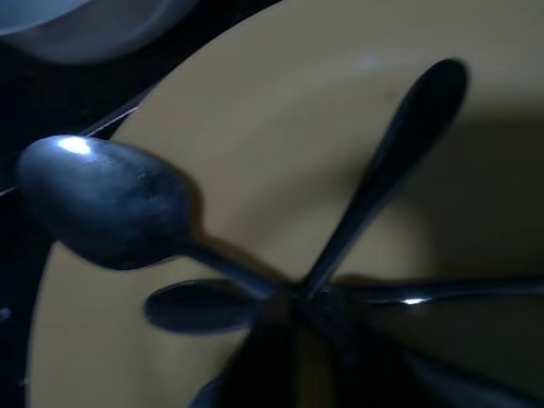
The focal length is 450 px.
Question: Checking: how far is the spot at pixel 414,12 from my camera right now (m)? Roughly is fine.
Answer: Looks like 0.13 m.

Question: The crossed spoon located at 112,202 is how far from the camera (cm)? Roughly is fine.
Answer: Around 12 cm.

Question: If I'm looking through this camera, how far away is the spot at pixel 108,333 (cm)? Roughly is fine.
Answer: Close to 14 cm.

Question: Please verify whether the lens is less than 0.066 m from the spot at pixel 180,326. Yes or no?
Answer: no

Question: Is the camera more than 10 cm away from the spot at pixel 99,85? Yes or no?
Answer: yes

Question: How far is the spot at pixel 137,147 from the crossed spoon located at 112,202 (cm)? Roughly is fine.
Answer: Estimated: 2 cm.

